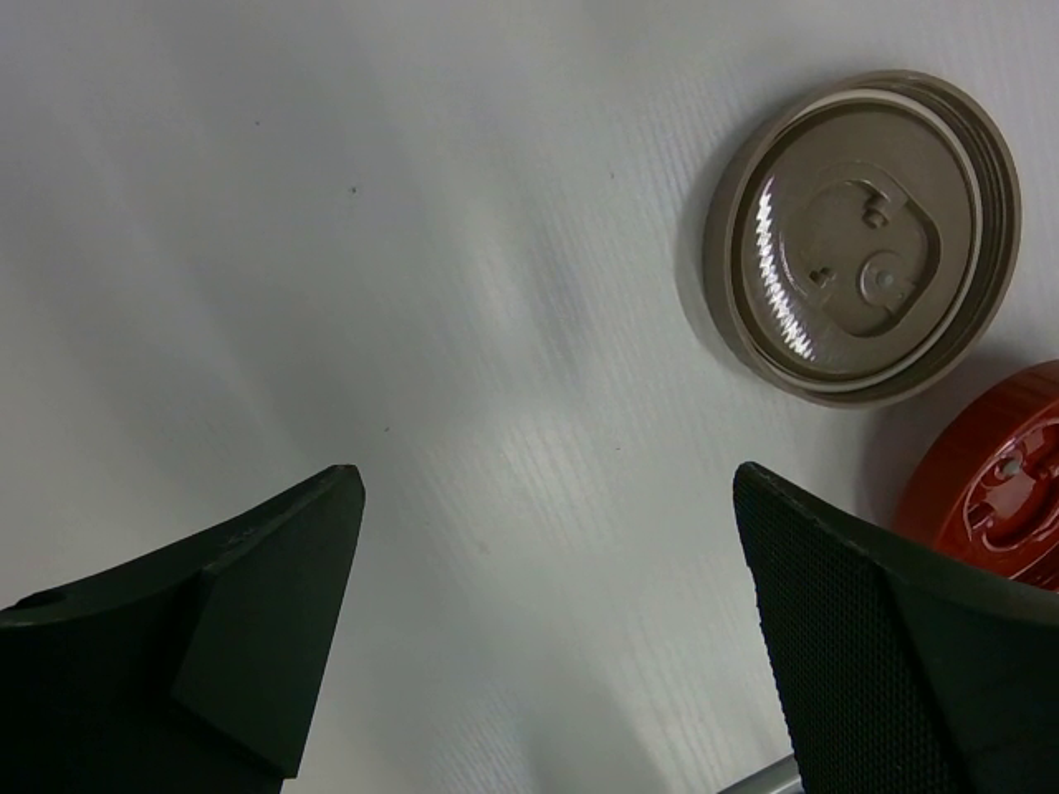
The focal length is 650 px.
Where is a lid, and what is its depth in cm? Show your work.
Location: (857, 268)
Edges: (753, 368), (975, 105)
Size in pixels = √((975 − 753)² + (368 − 105)²) = 344 px
True size ≈ 11.6 cm
Depth = focal length × true size ÷ size in pixels = 650 × 11.6 ÷ 344 = 21.9 cm
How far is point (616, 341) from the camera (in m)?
0.231
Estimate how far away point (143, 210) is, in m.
0.194
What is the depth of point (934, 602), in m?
0.072
